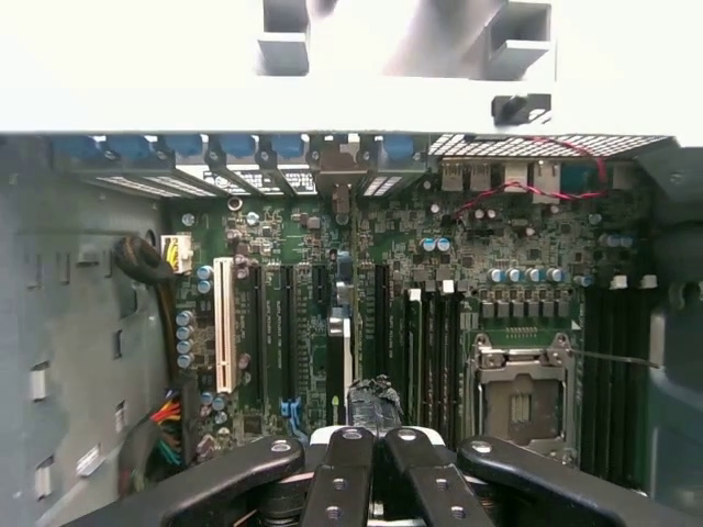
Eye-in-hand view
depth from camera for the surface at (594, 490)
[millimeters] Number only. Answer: 84
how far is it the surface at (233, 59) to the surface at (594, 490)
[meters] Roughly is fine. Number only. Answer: 0.31
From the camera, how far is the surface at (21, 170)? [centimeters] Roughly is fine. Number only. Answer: 16
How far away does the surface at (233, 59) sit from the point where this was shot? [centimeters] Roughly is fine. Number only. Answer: 29
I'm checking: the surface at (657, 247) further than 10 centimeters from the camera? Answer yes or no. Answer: yes
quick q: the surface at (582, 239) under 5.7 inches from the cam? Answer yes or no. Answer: no
